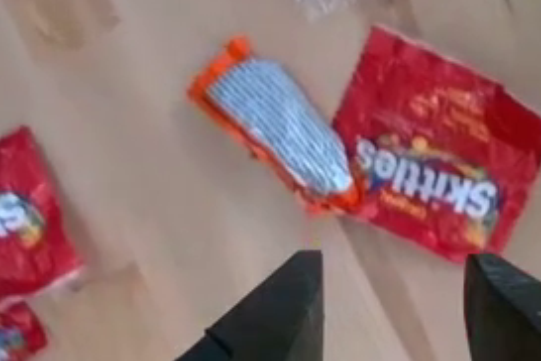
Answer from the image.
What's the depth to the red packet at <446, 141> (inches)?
9.9 inches.
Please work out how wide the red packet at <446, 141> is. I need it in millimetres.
81 millimetres.
